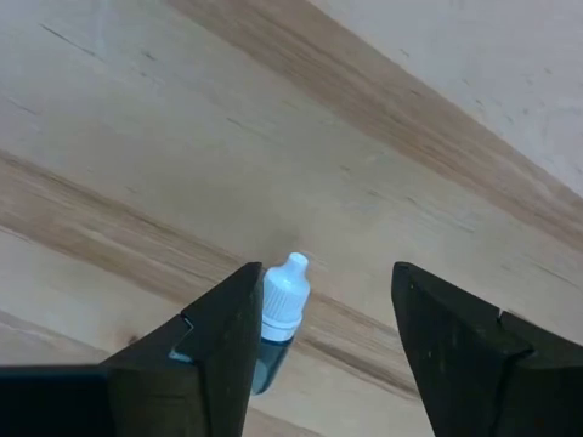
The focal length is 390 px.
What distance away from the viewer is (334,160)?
0.12 metres

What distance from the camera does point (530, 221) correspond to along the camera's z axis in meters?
0.13

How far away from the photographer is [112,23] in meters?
0.10

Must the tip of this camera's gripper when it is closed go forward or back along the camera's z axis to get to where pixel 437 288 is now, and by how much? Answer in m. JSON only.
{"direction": "back", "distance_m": 0.020}

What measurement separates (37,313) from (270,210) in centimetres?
8.8

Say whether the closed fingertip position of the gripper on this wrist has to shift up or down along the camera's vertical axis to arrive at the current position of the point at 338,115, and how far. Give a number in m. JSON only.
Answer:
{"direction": "up", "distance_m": 0.047}

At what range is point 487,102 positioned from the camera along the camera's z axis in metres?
0.11

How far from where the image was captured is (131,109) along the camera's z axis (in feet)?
0.35

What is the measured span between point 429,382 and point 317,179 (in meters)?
0.06

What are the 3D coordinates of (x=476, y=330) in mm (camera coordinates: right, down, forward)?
(33, 20, 69)

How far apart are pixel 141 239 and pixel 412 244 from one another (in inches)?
3.40

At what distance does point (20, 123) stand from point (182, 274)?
63mm

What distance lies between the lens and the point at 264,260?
0.13 meters

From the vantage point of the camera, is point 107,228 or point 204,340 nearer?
point 204,340

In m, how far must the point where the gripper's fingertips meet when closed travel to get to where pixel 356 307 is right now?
0.03

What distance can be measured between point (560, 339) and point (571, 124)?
3.04 inches

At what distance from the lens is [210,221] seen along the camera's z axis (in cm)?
12.3

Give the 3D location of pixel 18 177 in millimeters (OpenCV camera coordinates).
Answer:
(-79, -12, 115)

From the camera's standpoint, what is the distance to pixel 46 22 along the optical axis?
0.324 ft

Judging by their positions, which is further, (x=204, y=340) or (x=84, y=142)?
(x=84, y=142)

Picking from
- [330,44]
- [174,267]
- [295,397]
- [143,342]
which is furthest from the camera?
[295,397]

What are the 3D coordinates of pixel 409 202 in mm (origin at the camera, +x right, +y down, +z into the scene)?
(37, -5, 123)

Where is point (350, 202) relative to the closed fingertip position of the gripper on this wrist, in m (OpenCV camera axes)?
(0.005, -0.023, 0.013)

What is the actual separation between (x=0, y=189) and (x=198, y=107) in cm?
6.4

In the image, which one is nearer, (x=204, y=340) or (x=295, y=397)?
(x=204, y=340)

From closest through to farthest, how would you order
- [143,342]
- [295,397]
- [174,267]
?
1. [143,342]
2. [174,267]
3. [295,397]

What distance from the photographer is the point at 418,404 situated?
6.31 inches
